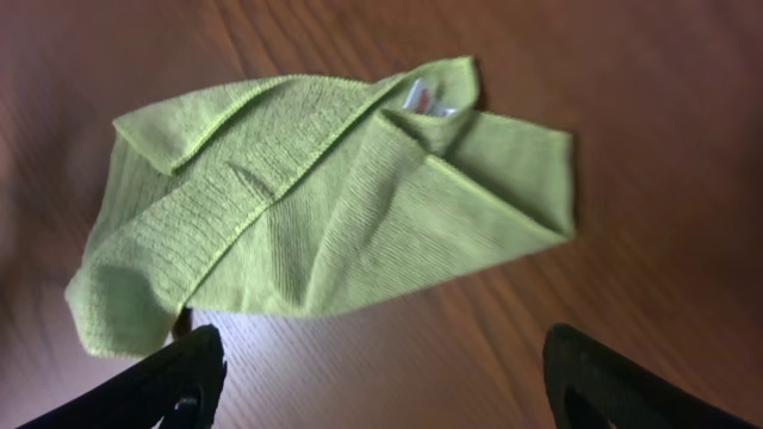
Prompt: Check whether the cloth at pixel (305, 200) sits less than 20 centimeters away from the jaw tips. Write 1 for yes and 0 for no.
Response: 1

